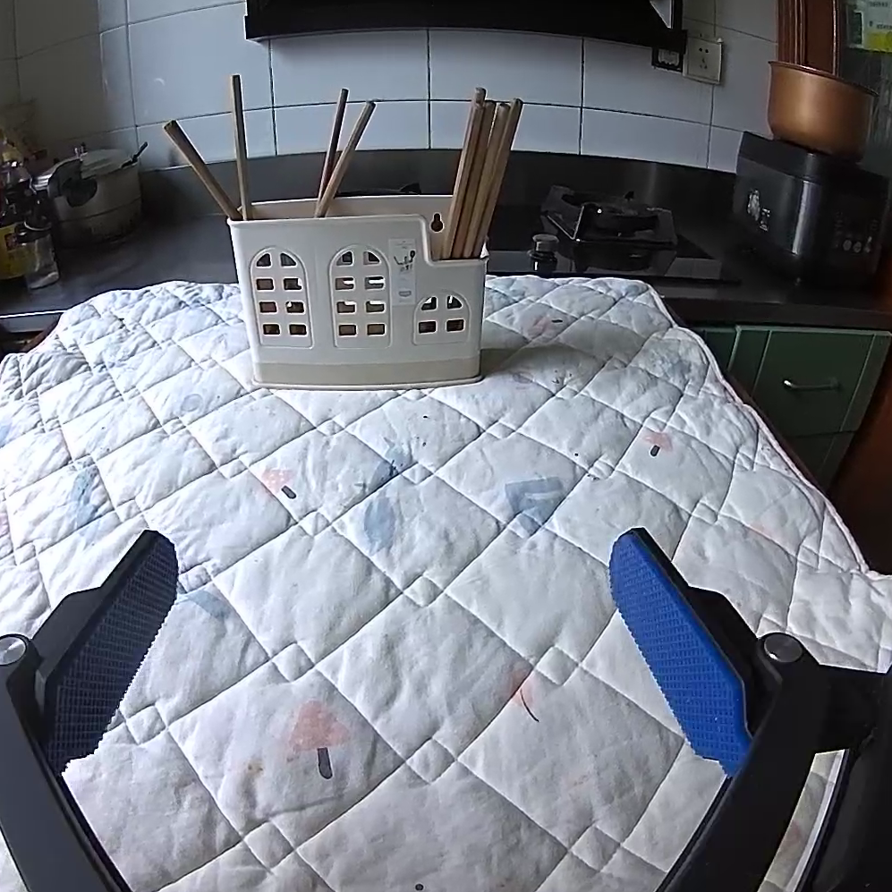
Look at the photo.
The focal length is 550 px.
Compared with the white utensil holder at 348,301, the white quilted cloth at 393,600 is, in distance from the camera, closer.
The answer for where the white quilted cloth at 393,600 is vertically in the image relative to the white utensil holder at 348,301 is down.
